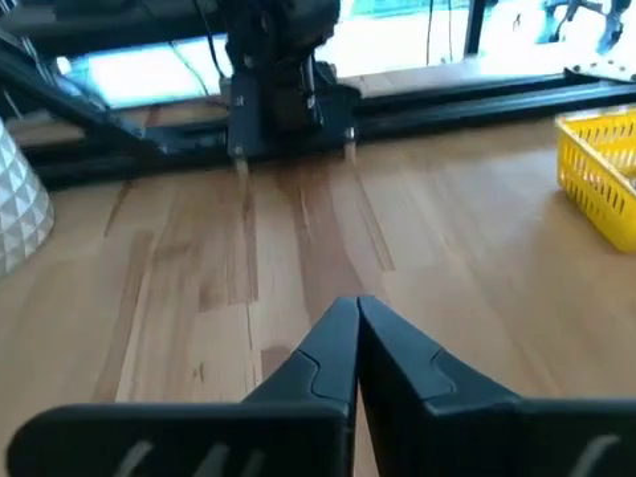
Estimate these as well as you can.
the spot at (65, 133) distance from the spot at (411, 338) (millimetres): 524
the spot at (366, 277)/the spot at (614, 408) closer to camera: spot at (614, 408)
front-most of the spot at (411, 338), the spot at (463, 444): spot at (463, 444)
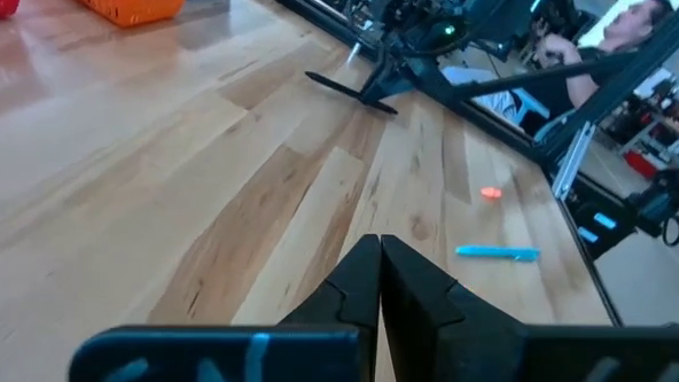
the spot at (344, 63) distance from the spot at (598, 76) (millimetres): 431
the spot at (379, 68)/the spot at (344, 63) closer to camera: spot at (379, 68)
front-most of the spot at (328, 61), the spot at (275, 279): spot at (275, 279)
